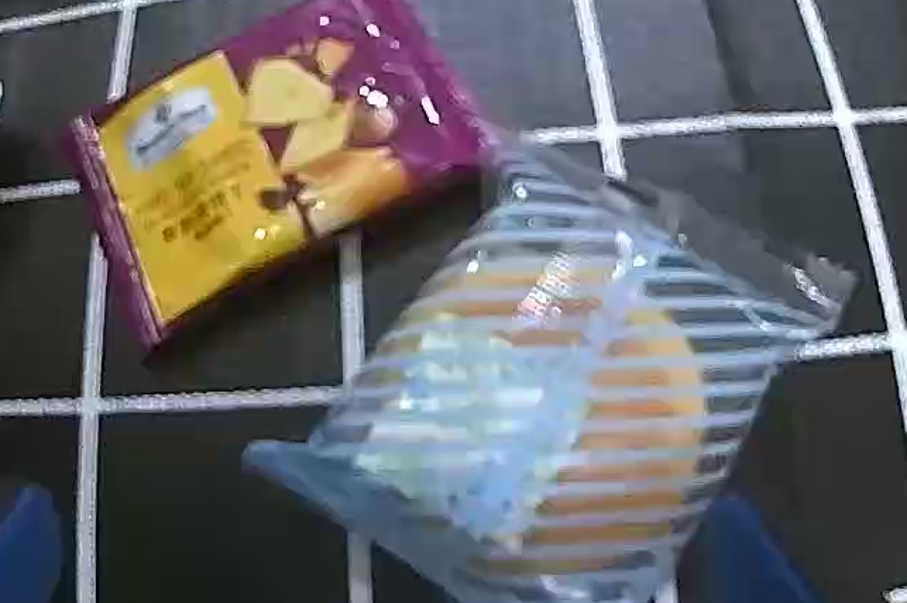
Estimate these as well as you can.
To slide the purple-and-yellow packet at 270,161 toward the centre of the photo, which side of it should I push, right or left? left
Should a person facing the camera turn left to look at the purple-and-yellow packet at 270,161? no
